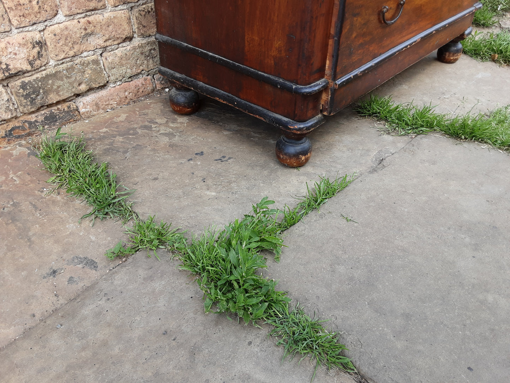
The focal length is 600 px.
Q: So how long's the dark painted foot at <453, 49> in m? Leave out the unit.
A: 0.14
Q: What is the distance between the camera and the concrete paving slab at <220, 160> in m? Leave out the unit.
A: 1.44
Q: Tell me the distance between the concrete paving slab at <220, 160> and the weathered brick at <58, 83>. Use m. Leave out the unit.
A: 0.45
